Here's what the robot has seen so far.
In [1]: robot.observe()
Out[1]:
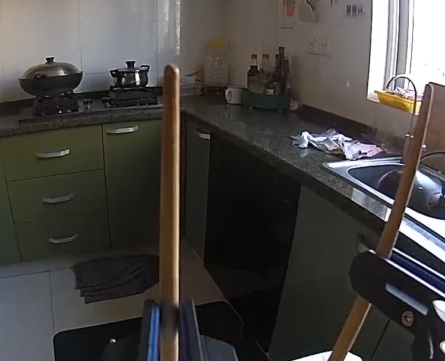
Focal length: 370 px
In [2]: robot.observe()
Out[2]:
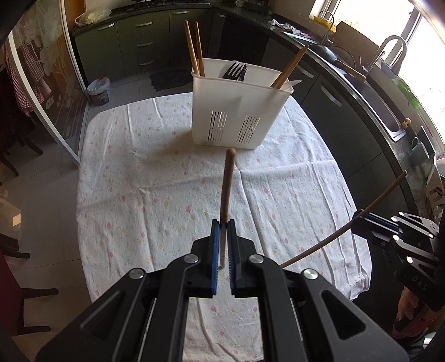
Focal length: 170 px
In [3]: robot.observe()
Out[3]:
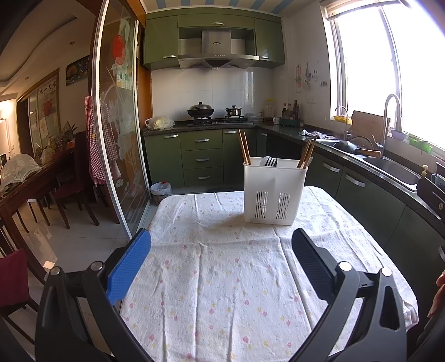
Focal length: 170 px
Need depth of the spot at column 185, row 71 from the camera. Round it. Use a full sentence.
Along the camera's viewing axis, the spot at column 185, row 71 is 1.9 m out.
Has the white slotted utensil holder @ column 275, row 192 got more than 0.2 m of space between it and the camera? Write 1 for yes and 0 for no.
1
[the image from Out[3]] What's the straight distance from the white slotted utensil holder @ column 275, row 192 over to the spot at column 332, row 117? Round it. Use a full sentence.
A string stretched from the white slotted utensil holder @ column 275, row 192 to the spot at column 332, row 117 would measure 1.5 m.
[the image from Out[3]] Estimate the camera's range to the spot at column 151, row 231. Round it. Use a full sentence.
The depth at the spot at column 151, row 231 is 0.4 m.
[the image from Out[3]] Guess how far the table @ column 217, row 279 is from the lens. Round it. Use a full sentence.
Relative to the camera, the table @ column 217, row 279 sits at a depth of 0.3 m.
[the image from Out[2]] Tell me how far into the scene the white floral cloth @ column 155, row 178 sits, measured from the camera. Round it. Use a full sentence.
The z-distance from the camera to the white floral cloth @ column 155, row 178 is 0.3 m.
